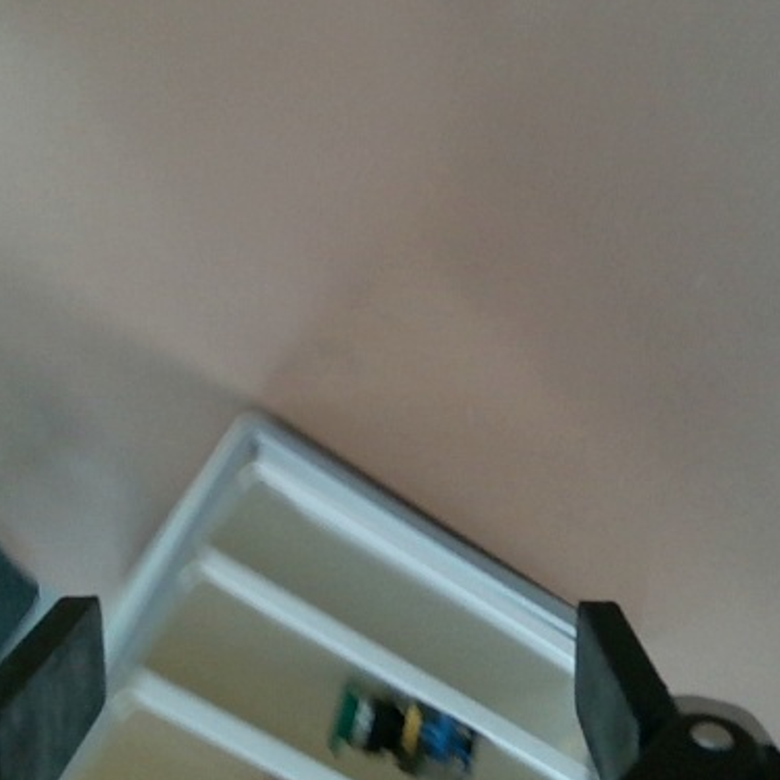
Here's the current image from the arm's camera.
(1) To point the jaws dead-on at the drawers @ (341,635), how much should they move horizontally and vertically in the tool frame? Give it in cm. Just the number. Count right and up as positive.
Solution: -1.6, -11.5
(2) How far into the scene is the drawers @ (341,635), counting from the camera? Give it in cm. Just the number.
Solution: 42.2
